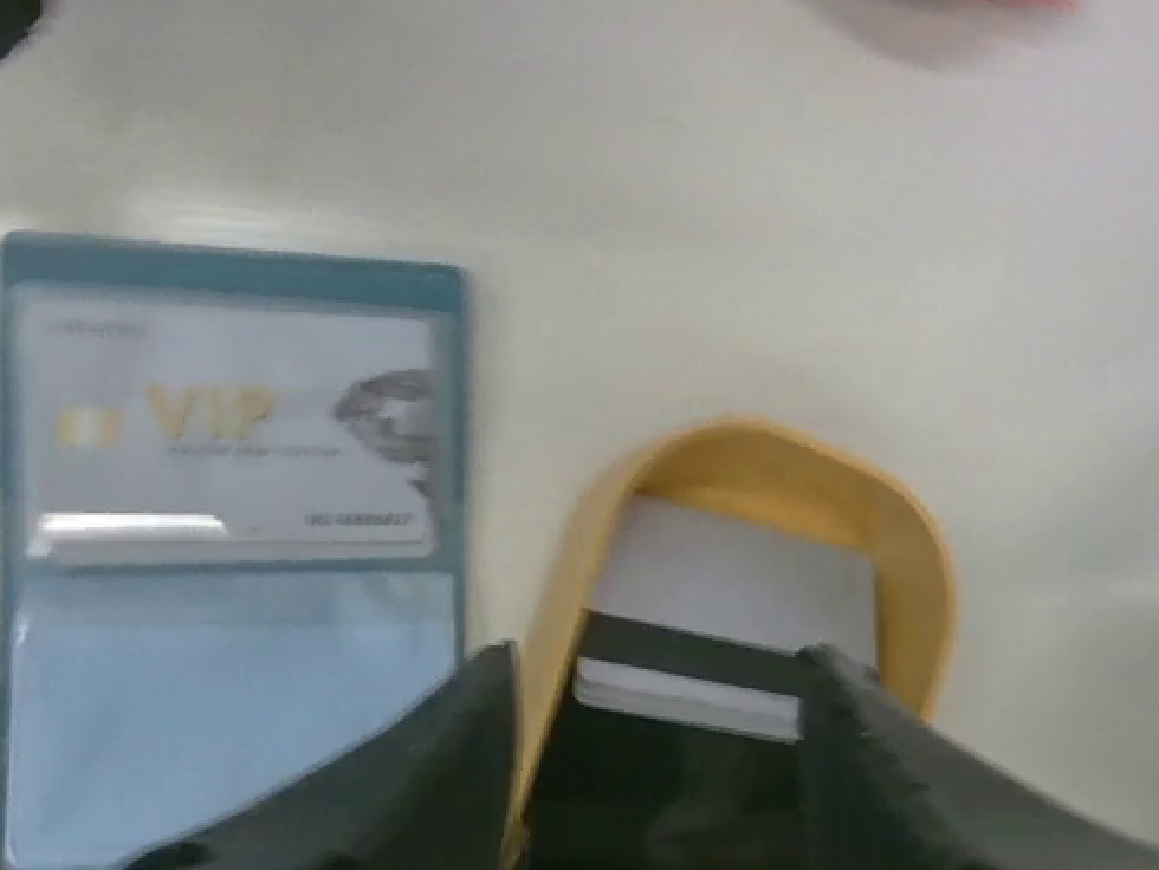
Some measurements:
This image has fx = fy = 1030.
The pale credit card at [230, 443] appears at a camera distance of 23.8 centimeters.
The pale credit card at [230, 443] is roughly 6.1 centimeters across.
